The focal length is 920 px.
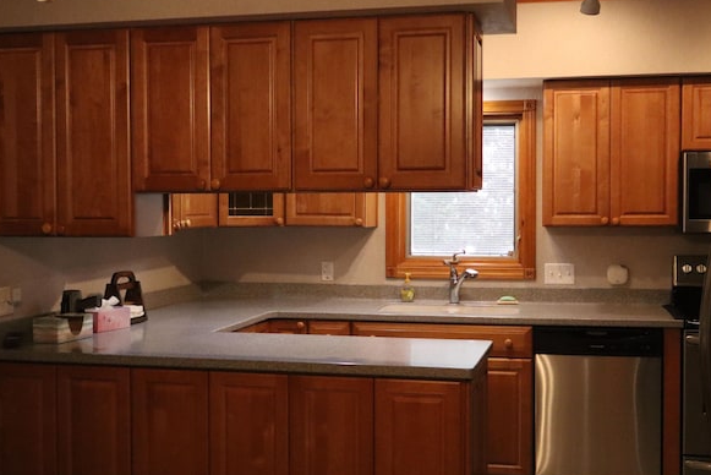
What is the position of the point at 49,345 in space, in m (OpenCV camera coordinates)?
(-1.24, 0.44, 3.74)

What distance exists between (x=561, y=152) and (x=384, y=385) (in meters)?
2.12

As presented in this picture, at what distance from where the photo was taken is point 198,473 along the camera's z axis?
136 inches

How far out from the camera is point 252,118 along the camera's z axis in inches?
142

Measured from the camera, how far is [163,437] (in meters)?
3.50

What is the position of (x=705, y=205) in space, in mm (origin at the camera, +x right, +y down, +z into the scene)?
(1796, -166, 4708)

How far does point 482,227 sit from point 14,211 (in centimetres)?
269

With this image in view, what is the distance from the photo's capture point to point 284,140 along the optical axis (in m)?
3.58

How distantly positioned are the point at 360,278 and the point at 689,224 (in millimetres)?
1898

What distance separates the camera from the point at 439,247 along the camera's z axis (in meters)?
5.46

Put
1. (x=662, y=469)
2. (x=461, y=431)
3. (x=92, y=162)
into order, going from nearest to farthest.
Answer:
(x=461, y=431) → (x=92, y=162) → (x=662, y=469)

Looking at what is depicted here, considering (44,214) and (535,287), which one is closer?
(44,214)

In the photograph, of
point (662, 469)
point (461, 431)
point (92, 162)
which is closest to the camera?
point (461, 431)

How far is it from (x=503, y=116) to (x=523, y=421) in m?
1.74

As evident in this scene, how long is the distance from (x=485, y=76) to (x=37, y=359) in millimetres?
2670

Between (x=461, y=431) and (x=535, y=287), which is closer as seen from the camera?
(x=461, y=431)

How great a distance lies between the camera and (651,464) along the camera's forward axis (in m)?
4.52

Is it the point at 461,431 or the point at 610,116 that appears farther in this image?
the point at 610,116

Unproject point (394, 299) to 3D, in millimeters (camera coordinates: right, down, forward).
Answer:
(232, 366, 5445)

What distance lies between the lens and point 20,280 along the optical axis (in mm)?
3898

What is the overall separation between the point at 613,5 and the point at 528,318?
170 centimetres

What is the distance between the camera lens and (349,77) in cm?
350

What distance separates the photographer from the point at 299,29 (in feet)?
11.6
